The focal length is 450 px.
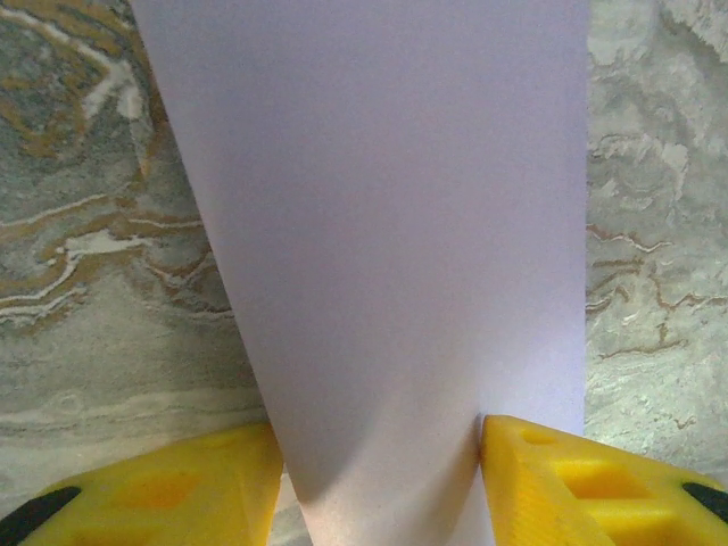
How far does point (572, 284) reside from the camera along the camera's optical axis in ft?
0.394

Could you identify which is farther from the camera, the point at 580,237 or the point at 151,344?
the point at 580,237

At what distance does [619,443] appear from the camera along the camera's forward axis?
15.5 cm

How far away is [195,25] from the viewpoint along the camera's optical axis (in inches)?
2.58

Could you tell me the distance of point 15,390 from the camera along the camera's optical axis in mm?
69

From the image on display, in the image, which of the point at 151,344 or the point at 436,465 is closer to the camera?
the point at 151,344

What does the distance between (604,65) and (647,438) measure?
0.438ft

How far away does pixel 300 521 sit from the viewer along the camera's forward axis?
10.2cm

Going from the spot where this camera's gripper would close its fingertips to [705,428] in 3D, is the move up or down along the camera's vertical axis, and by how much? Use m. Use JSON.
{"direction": "down", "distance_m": 0.029}

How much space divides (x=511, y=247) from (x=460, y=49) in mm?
45

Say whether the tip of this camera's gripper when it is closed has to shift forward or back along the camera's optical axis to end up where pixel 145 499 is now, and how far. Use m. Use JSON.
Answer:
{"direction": "back", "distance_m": 0.023}

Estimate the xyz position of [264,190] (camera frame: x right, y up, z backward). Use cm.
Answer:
(-1.8, 1.4, -7.6)

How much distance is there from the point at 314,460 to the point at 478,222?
0.063 m

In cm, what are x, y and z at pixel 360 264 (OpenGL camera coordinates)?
(-0.2, 0.2, -8.7)

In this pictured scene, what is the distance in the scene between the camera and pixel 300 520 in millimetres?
102

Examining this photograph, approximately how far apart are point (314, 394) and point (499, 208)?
0.187 ft

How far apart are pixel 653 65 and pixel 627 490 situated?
0.103 metres

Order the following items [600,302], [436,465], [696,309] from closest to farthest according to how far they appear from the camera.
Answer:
[436,465] < [600,302] < [696,309]

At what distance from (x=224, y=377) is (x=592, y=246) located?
9.9 centimetres

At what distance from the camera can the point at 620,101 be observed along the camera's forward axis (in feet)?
0.363

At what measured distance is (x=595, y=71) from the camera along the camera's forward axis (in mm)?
104

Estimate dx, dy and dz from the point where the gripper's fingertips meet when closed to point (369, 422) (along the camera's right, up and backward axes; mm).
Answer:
(-1, 3, -3)

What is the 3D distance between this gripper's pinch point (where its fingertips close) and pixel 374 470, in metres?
0.012

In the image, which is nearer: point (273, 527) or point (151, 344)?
point (151, 344)

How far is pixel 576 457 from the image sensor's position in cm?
7.1

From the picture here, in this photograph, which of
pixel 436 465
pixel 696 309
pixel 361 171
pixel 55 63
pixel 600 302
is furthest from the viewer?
pixel 696 309

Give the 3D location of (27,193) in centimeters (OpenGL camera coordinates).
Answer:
(-4.9, 1.1, -6.3)
